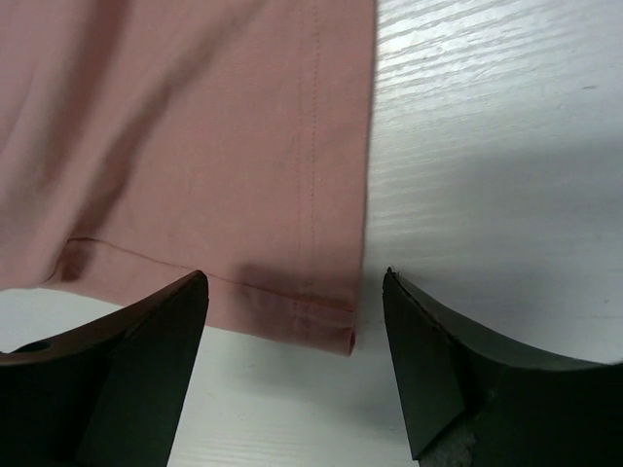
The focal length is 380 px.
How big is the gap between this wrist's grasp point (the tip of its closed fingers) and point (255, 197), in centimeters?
3.8

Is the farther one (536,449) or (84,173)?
(84,173)

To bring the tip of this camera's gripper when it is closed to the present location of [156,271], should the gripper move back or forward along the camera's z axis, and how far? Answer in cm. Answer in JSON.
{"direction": "forward", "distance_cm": 3.7}

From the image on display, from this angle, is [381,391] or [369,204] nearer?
[369,204]

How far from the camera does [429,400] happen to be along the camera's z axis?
0.311ft

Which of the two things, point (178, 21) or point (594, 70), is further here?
point (178, 21)

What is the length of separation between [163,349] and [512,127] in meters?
0.126

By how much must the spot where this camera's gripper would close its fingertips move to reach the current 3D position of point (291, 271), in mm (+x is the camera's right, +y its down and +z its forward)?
(-2, -3, 10)

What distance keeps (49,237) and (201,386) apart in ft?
0.356

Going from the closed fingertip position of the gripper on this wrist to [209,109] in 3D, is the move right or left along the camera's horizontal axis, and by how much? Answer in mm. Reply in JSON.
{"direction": "left", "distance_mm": 35}

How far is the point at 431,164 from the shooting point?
0.433 feet

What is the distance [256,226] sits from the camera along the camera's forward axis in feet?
0.525

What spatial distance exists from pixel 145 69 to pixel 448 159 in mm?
125

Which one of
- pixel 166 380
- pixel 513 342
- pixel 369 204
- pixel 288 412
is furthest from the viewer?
pixel 288 412

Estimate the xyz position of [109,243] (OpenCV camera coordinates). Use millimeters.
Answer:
(-102, 2, 190)

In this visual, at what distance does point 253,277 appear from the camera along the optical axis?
16.7cm

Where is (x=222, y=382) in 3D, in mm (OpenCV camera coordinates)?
(-46, 73, 193)

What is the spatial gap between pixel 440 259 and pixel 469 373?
73 millimetres

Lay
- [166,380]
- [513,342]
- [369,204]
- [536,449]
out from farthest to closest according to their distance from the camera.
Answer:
[369,204] → [166,380] → [513,342] → [536,449]

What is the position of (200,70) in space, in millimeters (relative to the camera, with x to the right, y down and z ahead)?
(-44, -67, 150)

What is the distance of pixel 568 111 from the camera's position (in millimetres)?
115

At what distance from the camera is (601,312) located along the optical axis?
0.126 m

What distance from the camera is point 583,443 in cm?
4.7

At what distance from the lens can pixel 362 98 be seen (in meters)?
0.133

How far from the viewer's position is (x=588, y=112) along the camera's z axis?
0.113 metres

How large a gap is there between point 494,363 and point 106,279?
19.4 cm

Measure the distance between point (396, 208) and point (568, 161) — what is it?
5.6 centimetres
